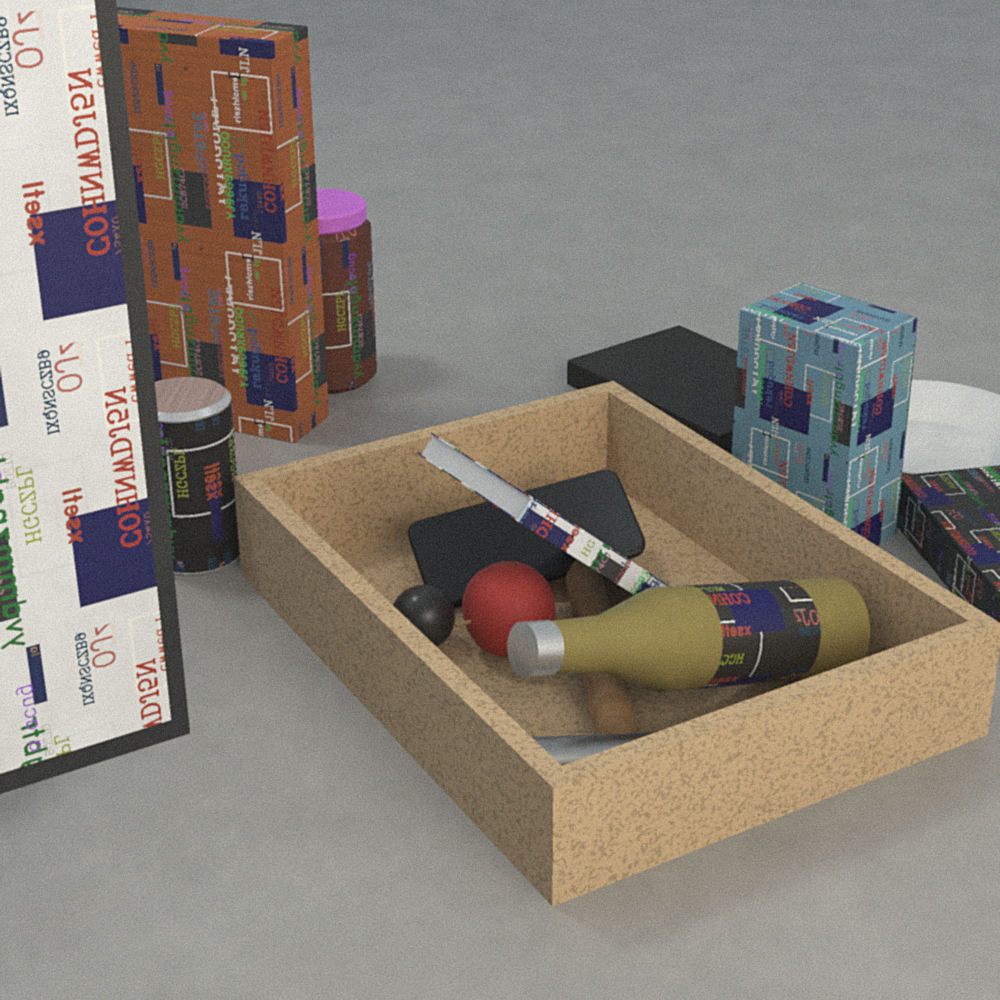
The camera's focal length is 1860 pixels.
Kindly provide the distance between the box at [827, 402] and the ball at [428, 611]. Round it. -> 0.3 meters.
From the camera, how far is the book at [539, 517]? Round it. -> 1.1 meters.
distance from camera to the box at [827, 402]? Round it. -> 1.2 meters.
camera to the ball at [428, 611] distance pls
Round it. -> 1.1 meters.
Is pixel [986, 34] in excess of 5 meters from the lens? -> No.
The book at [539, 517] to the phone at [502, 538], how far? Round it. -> 0.2 meters.
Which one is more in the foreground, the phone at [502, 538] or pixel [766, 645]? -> Pixel [766, 645].
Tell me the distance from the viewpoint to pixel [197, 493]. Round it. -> 1.2 meters.
